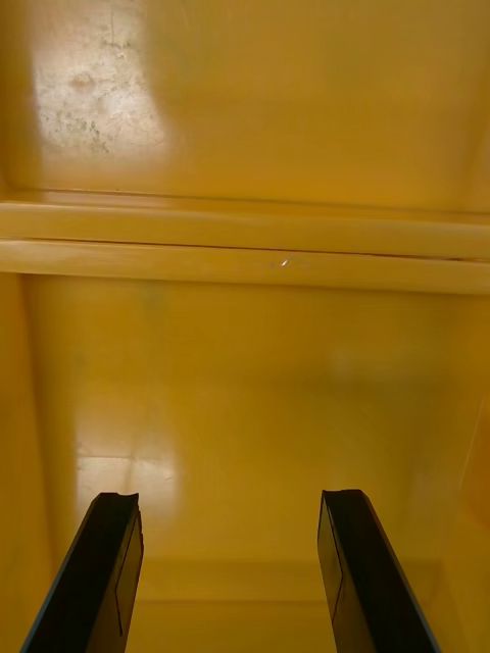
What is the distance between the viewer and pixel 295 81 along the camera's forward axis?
213 millimetres

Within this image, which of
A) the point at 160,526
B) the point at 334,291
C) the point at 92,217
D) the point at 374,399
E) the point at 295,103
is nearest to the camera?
the point at 92,217

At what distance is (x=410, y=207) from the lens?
0.764 feet

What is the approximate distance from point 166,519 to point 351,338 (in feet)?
0.615

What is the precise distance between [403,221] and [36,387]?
23.5 cm

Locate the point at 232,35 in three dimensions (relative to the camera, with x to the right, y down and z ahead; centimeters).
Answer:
(-0.2, -14.6, 20.6)

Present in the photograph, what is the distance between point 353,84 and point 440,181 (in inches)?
2.90

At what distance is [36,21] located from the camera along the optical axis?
20.2 centimetres

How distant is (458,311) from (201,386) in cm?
17.1

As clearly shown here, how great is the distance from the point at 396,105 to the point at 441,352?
0.153 metres

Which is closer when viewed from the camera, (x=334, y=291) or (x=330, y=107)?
(x=330, y=107)

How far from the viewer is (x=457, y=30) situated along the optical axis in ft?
0.681

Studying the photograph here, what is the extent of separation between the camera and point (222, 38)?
0.206m

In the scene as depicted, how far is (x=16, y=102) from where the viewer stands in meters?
0.212

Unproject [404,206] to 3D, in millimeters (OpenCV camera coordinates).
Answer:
(99, -64, 233)

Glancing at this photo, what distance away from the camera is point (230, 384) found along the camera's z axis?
262 millimetres

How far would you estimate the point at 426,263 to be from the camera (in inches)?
6.98

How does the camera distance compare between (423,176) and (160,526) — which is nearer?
(423,176)

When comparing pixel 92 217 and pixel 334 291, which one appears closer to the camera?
pixel 92 217

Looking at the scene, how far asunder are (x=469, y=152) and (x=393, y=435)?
0.606 feet

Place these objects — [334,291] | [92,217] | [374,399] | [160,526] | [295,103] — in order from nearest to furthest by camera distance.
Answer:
[92,217] < [295,103] < [334,291] < [374,399] < [160,526]

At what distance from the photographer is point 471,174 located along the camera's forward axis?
0.750 ft

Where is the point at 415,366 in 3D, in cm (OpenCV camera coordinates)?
(11.9, 3.3, 26.3)
